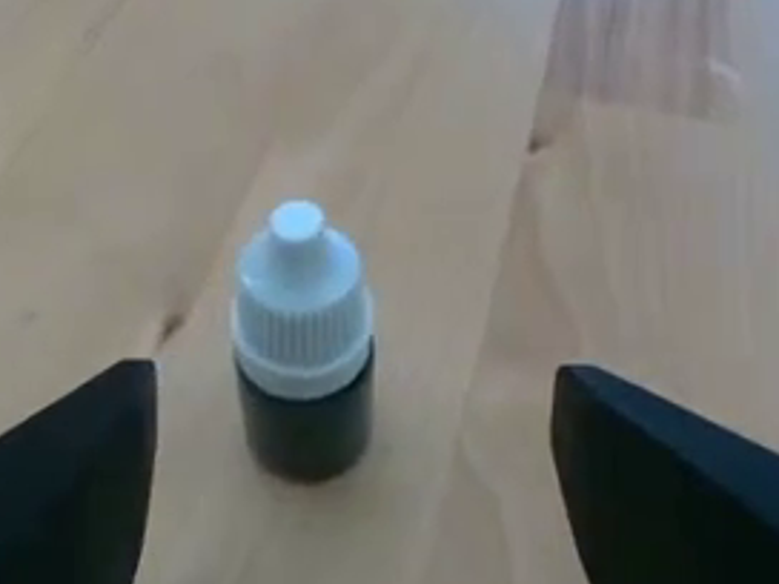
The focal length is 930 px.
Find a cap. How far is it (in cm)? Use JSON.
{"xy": [305, 299], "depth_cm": 10.7}
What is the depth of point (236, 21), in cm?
20.2
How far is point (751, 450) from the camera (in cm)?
8.1
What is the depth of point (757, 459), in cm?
7.9
